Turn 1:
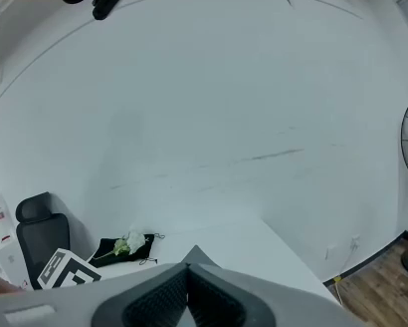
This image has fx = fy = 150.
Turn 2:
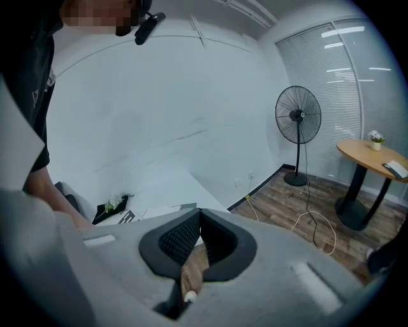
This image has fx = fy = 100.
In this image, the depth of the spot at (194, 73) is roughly 0.71 m.
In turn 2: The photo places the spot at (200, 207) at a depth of 0.43 m.
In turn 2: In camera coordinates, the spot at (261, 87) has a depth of 1.08 m.
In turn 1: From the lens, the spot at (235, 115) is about 0.71 m away.
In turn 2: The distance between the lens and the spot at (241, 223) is 0.07 m.
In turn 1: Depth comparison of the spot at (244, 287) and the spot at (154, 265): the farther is the spot at (154, 265).
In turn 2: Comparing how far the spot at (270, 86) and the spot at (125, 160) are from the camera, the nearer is the spot at (125, 160).
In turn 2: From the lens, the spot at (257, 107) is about 1.09 m away.
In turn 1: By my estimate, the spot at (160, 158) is 0.70 m from the camera.
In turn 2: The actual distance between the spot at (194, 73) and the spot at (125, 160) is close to 0.97 m.
